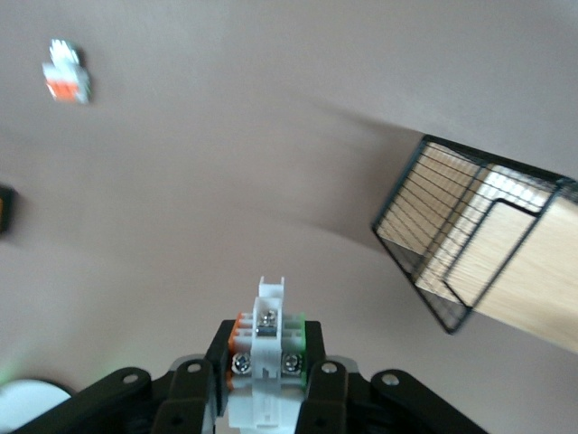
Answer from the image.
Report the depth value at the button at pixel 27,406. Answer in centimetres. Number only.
58.2
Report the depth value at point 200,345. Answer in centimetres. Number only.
60.0
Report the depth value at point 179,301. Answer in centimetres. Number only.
56.6
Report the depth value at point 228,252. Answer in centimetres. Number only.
54.0
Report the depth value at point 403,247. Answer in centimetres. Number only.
43.5
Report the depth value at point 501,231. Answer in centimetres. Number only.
37.3
